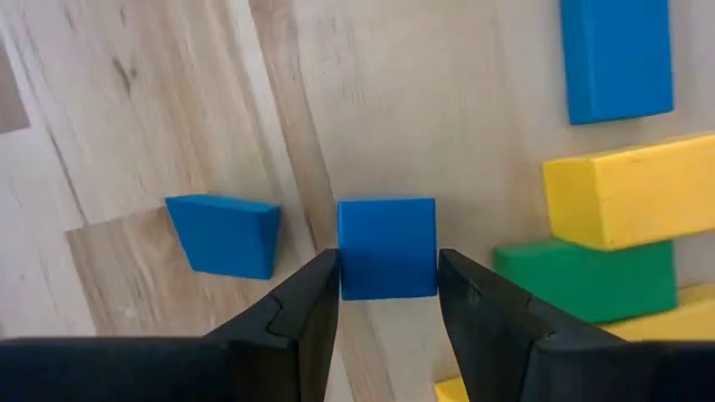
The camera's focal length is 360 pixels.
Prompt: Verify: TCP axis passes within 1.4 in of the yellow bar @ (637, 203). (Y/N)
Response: N

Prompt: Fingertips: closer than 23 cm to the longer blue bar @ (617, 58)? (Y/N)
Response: Y

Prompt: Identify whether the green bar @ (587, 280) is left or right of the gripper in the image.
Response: right

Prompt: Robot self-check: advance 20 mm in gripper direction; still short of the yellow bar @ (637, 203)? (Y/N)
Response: N

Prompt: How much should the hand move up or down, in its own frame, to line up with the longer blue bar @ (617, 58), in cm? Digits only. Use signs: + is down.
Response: -6.1

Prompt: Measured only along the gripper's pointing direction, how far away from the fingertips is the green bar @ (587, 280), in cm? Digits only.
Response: 1.2

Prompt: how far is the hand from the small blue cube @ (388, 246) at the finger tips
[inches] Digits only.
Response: 0.3

